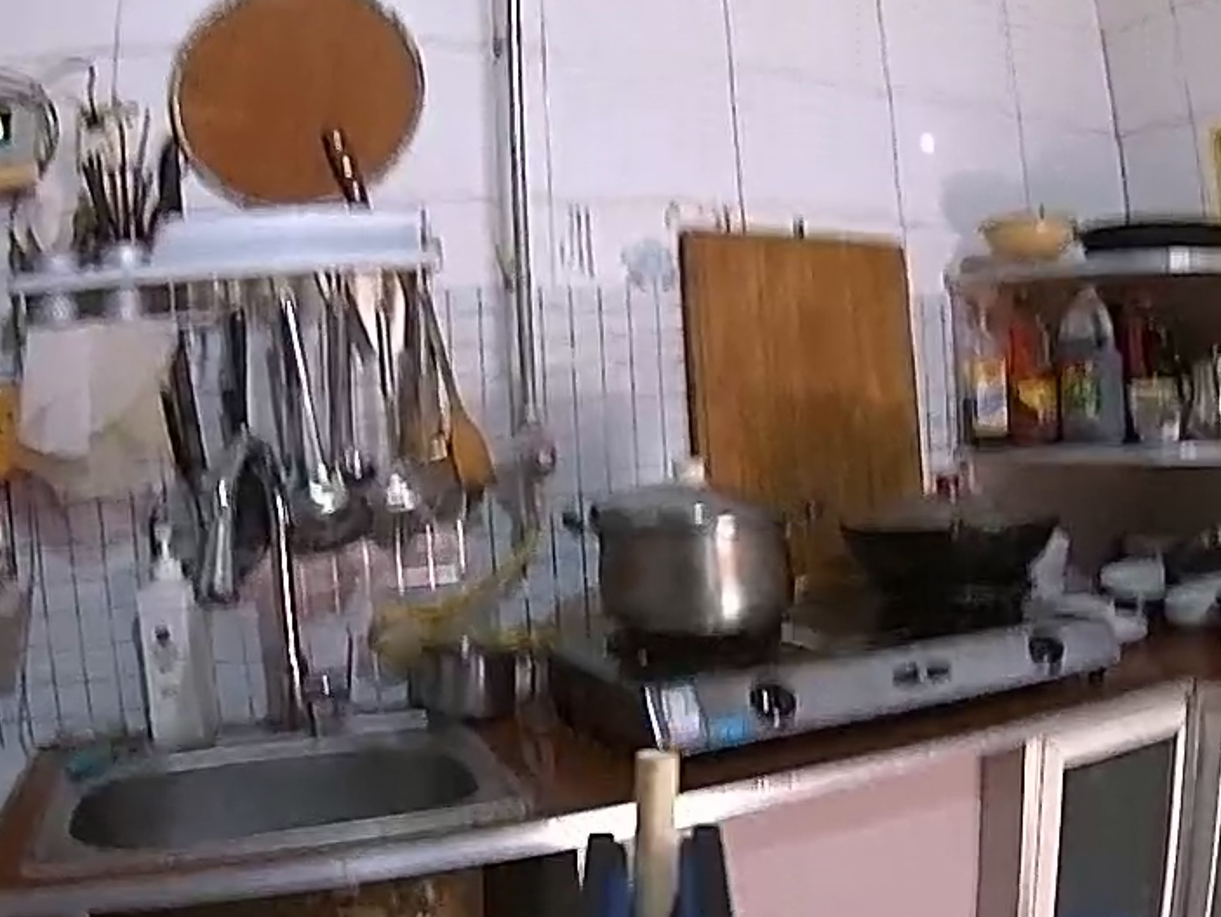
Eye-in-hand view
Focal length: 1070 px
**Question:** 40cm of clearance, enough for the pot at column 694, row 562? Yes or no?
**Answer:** yes

